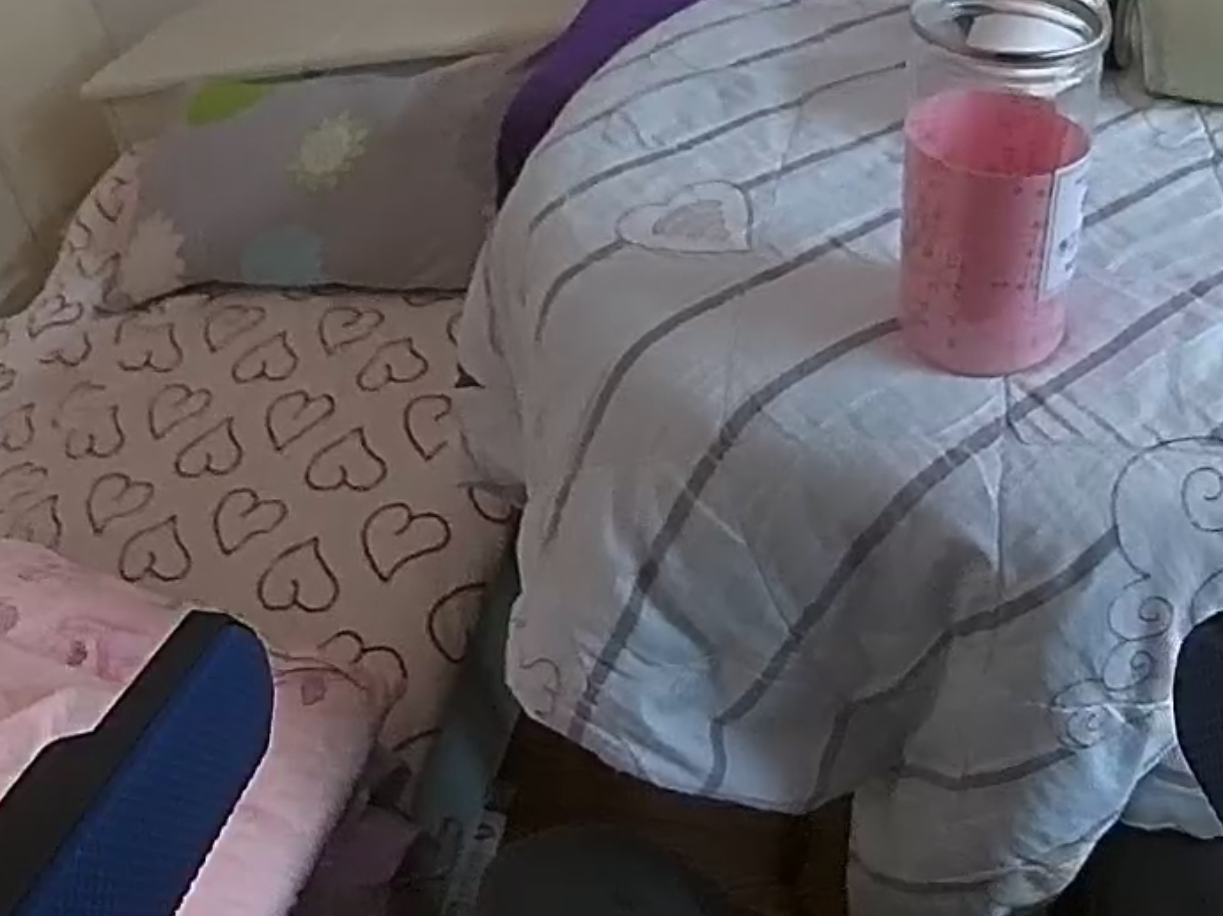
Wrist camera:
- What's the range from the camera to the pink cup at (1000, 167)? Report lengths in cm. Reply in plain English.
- That's 35.2 cm.
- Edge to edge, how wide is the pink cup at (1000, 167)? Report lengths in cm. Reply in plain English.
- I'd say 6.3 cm.
